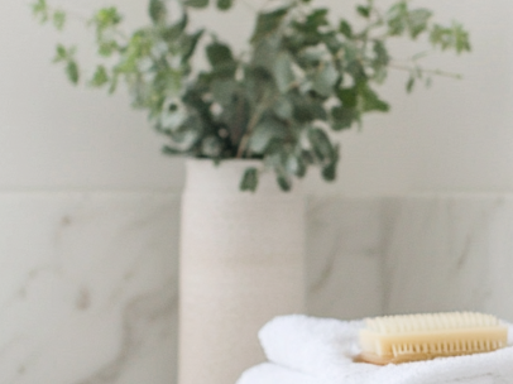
1. Can you tell how far the eucalyptus plant near (273, 61) is from the camera (m)?
Somewhere near 2.00 m.
2. What is the distance between the camera and the textured white vase near (233, 277) (m)?
About 2.03 m from the camera.
3. What is the distance between the camera and pixel (5, 382) (m)?
The camera is 2.07 m from pixel (5, 382).
4. distance the eucalyptus plant near (273, 61) and the textured white vase near (233, 277)
Use m.
Estimated: 0.17 m.
5. What depth does the camera see pixel (493, 214) at (m)?
Somewhere near 2.06 m.
6. Give the 3D distance separating pixel (247, 162) and pixel (5, 382). Use m.
I get 0.26 m.
7. Quick one: depth of pixel (461, 377) (m)?
Approximately 1.77 m.
